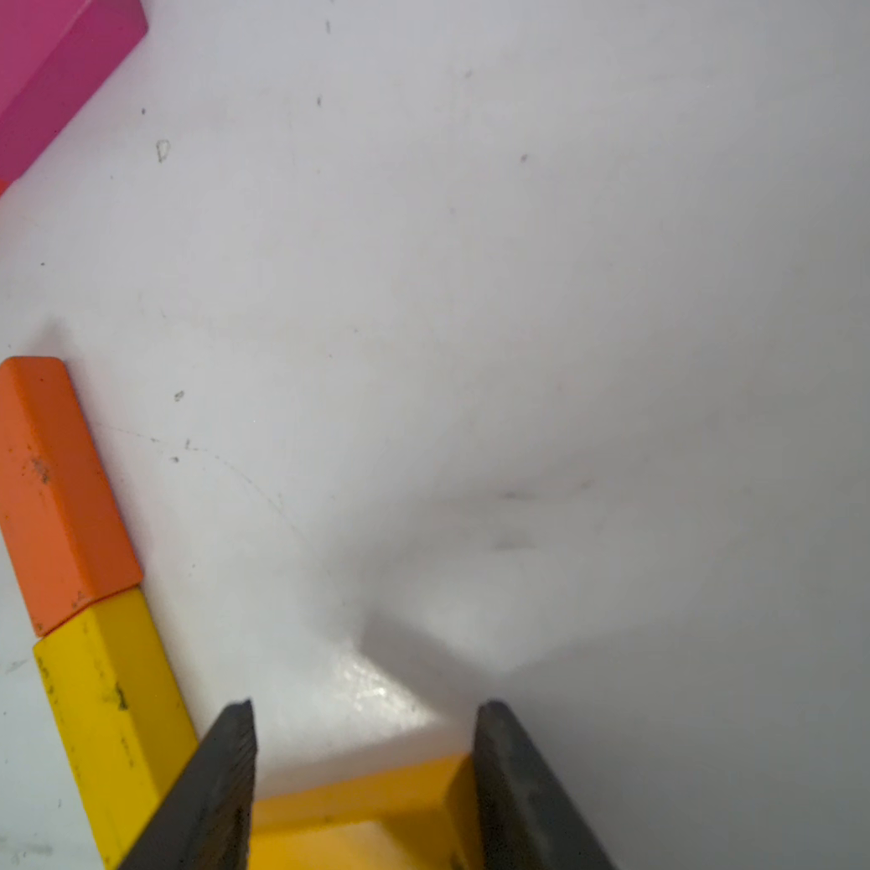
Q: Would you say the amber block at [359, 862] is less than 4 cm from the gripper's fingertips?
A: yes
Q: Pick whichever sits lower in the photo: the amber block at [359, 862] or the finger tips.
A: the amber block at [359, 862]
